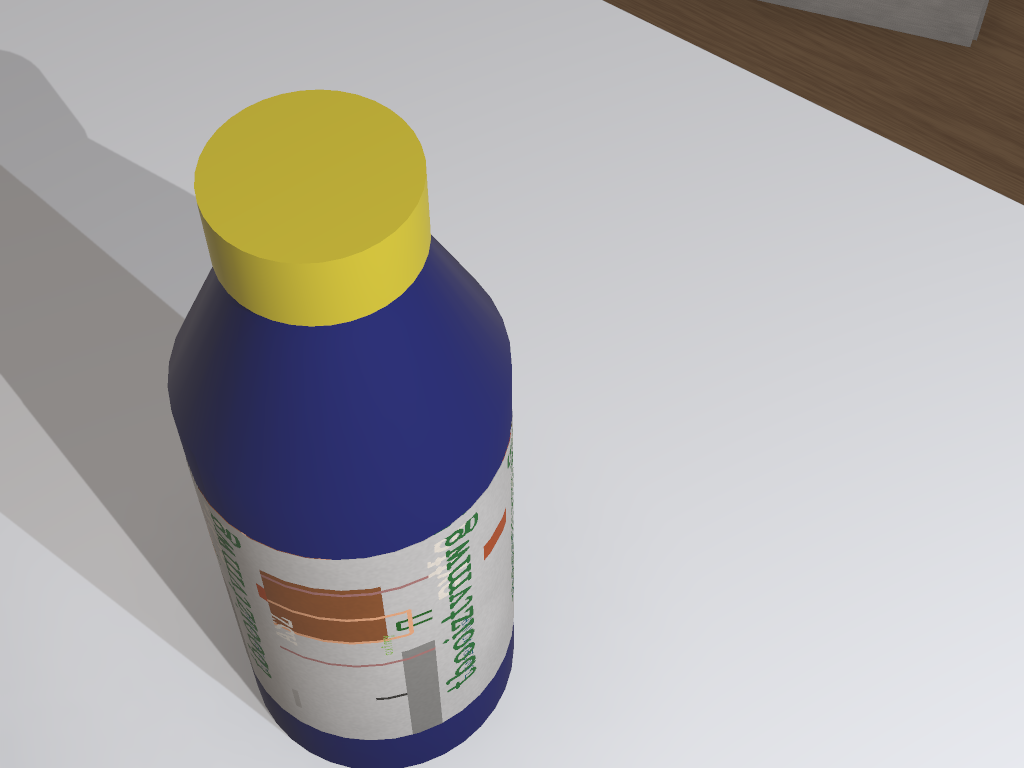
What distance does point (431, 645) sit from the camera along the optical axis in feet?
0.902

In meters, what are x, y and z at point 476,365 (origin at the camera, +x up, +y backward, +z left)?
(0.003, -0.237, 0.005)

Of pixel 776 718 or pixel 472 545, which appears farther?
pixel 776 718

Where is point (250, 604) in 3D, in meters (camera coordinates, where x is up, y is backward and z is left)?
(-0.036, -0.271, 0.043)

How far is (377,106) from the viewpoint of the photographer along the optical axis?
0.219m

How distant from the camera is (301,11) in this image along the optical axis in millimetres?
431

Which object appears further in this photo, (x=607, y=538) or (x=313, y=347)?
(x=607, y=538)

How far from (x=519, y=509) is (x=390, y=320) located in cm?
13.0

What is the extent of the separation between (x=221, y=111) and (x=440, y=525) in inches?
7.78

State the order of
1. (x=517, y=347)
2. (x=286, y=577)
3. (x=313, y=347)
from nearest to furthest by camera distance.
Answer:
(x=313, y=347)
(x=286, y=577)
(x=517, y=347)

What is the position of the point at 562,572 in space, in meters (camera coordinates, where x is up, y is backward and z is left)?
(-0.039, -0.337, -0.010)

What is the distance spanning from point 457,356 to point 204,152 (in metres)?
0.045

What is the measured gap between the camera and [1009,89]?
1.523m

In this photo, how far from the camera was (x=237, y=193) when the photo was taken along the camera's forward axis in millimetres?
211

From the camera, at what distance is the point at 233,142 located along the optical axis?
21.6 centimetres

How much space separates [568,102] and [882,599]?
0.152m

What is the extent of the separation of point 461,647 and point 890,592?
100 mm

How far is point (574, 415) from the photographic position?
14.13 inches

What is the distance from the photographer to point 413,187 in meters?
0.211

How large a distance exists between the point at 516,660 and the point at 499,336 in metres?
0.101

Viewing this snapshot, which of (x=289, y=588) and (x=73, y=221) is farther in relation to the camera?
(x=73, y=221)

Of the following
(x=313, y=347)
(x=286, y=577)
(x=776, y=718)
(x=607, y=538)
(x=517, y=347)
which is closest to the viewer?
(x=313, y=347)

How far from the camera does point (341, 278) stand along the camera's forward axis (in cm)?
20.8
